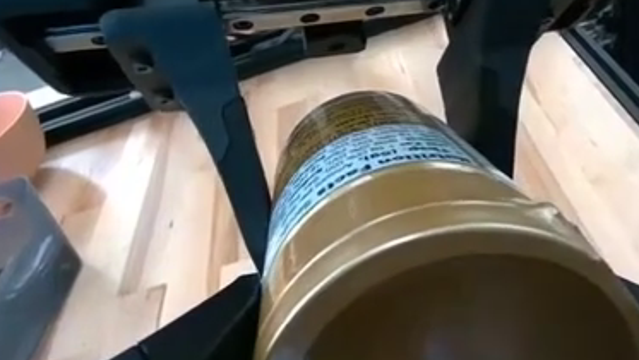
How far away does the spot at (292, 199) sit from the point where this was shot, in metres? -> From the lens, the spot at (292, 199) is about 0.104 m away.
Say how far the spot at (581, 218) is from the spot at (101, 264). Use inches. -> Taking depth into account, the spot at (581, 218) and the spot at (101, 264) are 14.6 in apart.
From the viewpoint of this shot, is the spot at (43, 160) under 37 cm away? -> nope
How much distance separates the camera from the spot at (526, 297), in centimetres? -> In camera coordinates, the spot at (526, 297) has a depth of 7.7 cm.
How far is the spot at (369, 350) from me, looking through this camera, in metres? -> From the lens, the spot at (369, 350) is about 0.080 m away.
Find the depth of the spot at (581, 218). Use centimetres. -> Measured from the camera, the spot at (581, 218) is 33.3 cm away.
